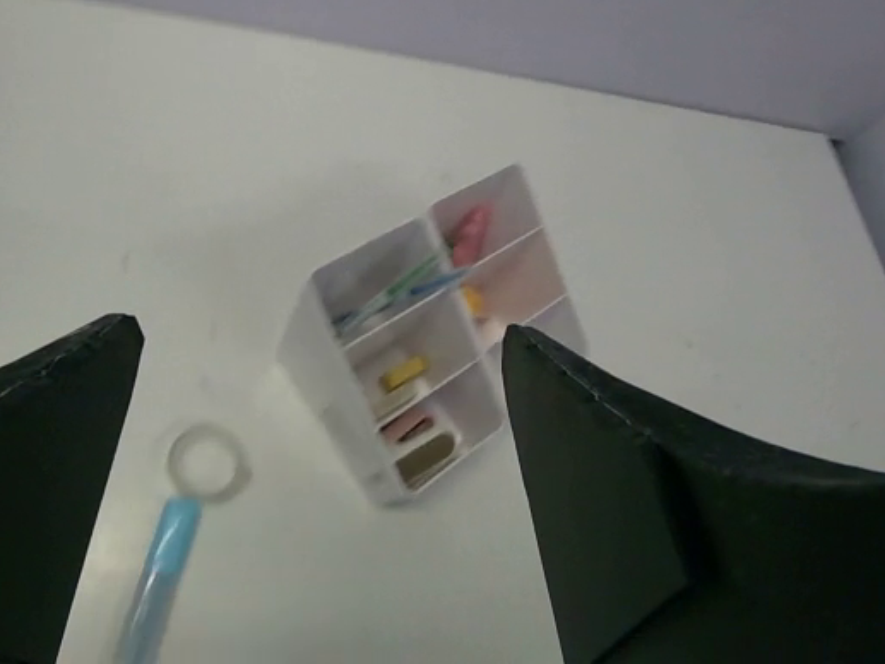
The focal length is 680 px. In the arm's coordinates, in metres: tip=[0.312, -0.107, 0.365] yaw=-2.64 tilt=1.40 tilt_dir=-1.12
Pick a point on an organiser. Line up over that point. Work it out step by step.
Organiser: pixel (418, 291)
Where the gripper would land: (189, 529)
Offset right in the image ≈ 0.128 m
Offset up in the image ≈ 0.146 m
Image right, in the arm's axes = (cos(yaw), sin(yaw)) = (cos(-2.64), sin(-2.64)) = (-0.877, -0.481)
Image up, in the arm's axes = (-sin(yaw), cos(yaw)) = (0.481, -0.877)
Move = offset right × image right + offset up × image up = 0.128 × (-0.877, -0.481) + 0.146 × (0.481, -0.877) = (-0.042, -0.190) m
New position = tip + move = (0.312, -0.107) + (-0.042, -0.190) = (0.270, -0.297) m
Length of the move = √((-0.042)² + (-0.190)²) = 0.195 m
Already lined up (within 0.02 m)? 0.195 ≥ 0.02, so no
